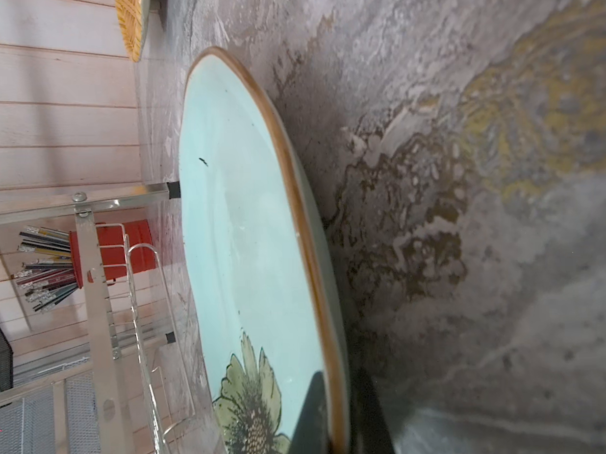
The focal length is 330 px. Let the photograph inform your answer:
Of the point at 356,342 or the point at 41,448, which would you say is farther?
the point at 41,448

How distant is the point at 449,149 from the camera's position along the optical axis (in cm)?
7.2

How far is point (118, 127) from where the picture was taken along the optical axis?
57.4cm

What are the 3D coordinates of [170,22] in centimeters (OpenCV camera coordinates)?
(-10.6, -15.7, 27.0)

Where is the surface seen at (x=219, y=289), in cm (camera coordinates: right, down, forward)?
(-4.9, 3.5, 20.9)

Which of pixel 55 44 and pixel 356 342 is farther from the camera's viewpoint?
pixel 55 44

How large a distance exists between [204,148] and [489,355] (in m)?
0.160

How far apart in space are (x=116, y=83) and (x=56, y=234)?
0.255m

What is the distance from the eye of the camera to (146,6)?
0.844 ft

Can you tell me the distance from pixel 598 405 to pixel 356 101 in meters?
0.086

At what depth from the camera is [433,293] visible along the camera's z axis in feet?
0.277

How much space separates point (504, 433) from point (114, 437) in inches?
8.89

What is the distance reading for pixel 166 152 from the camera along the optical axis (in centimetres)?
37.2

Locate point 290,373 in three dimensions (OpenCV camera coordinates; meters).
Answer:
(-0.004, 0.055, 0.139)

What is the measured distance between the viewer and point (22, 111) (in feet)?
1.669

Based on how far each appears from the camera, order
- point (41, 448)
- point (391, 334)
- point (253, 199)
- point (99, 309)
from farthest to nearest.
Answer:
1. point (41, 448)
2. point (99, 309)
3. point (253, 199)
4. point (391, 334)

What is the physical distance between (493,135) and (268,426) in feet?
0.492

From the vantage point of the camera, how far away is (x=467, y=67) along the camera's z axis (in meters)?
0.064

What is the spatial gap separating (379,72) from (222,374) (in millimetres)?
192

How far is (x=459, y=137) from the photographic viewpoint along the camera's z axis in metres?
0.069

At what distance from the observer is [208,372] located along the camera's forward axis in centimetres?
23.5

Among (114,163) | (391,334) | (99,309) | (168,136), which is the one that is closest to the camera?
(391,334)

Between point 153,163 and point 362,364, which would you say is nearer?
point 362,364
